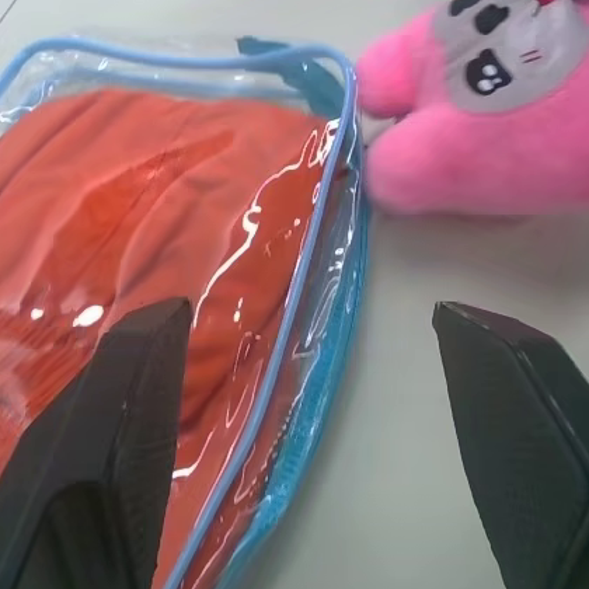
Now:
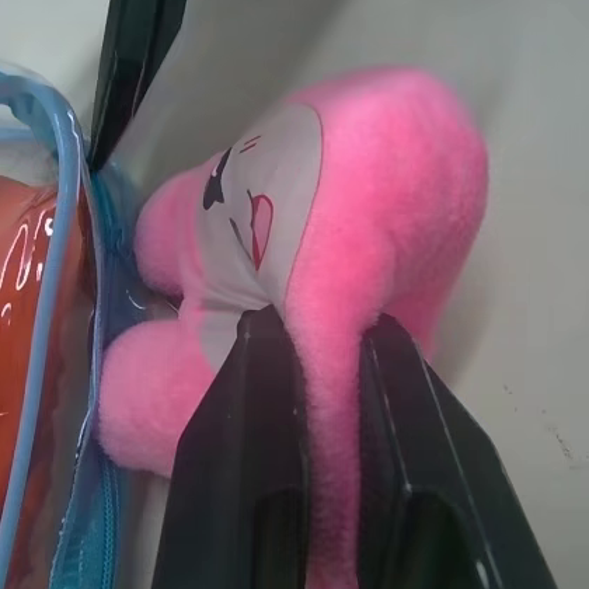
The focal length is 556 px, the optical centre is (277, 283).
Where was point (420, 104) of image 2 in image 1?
out of view
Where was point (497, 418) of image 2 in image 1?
out of view
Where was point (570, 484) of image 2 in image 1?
out of view
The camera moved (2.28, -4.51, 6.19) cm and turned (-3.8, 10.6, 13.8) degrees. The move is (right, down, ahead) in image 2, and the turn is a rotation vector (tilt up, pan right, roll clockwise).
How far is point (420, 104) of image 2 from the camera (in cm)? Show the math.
Same point in image 1: out of view, so can't triangulate
Depth by eye ≈ 8.6 cm
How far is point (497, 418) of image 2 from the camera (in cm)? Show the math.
Same point in image 1: out of view, so can't triangulate
Depth by eye ≈ 13.1 cm
